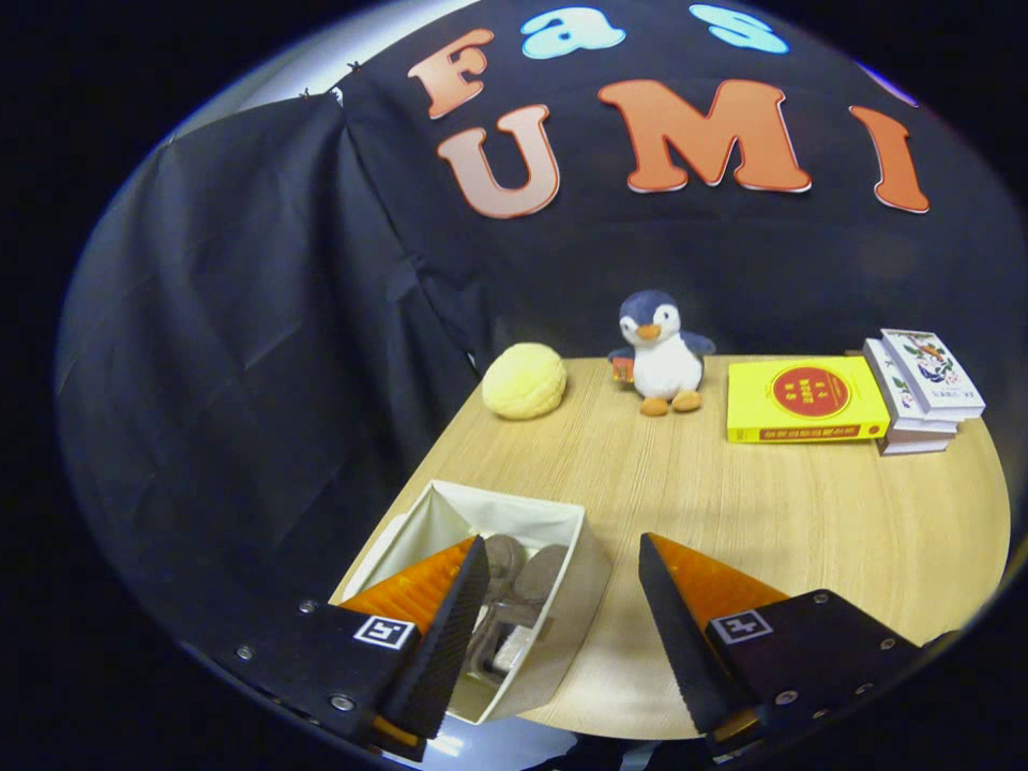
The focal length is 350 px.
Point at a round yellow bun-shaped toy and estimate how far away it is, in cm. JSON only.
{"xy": [528, 373], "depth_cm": 64.2}
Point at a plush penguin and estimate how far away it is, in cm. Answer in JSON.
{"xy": [665, 349], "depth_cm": 55.6}
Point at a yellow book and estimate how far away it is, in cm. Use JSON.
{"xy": [799, 399], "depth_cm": 45.8}
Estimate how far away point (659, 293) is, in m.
0.554
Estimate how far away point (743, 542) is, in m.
0.366
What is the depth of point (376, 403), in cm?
101.1
